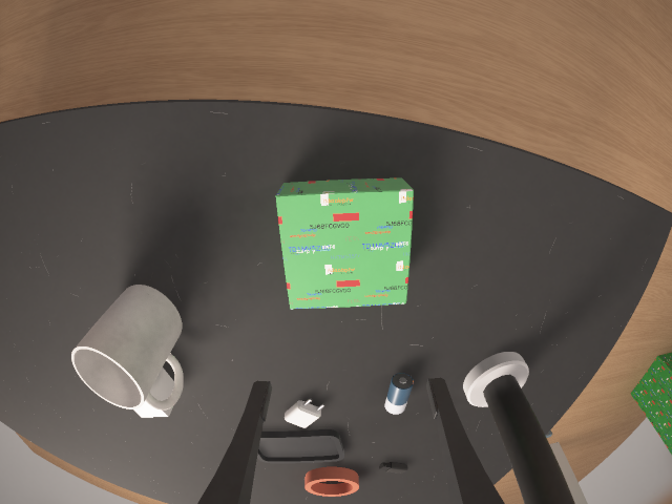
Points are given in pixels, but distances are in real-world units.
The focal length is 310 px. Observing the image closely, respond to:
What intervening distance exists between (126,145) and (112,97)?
996mm

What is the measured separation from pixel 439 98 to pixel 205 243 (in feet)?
2.989

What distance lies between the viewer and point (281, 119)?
22.4 centimetres

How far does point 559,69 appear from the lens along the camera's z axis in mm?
811

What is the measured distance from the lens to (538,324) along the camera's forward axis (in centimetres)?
31.9

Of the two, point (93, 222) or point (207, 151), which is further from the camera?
point (93, 222)

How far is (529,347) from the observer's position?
335mm

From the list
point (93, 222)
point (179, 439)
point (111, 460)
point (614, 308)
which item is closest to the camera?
point (93, 222)

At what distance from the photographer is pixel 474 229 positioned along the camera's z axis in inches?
10.44

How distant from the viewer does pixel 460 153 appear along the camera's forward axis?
23.6cm

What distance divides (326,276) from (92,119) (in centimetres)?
26.2

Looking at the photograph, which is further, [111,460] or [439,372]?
[111,460]

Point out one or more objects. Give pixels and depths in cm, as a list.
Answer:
- battery [398,393]: 32.3 cm
- box [345,242]: 22.5 cm
- mug [132,347]: 22.3 cm
- plug [303,413]: 34.9 cm
- tray [300,446]: 41.1 cm

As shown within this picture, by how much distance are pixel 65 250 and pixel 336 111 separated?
334 millimetres

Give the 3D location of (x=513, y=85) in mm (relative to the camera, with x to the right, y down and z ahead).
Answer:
(617, -577, 855)

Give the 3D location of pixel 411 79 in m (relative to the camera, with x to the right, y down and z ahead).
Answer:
(0.237, -0.545, 0.864)

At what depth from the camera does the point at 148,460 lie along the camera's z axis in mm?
482

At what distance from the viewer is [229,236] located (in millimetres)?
265
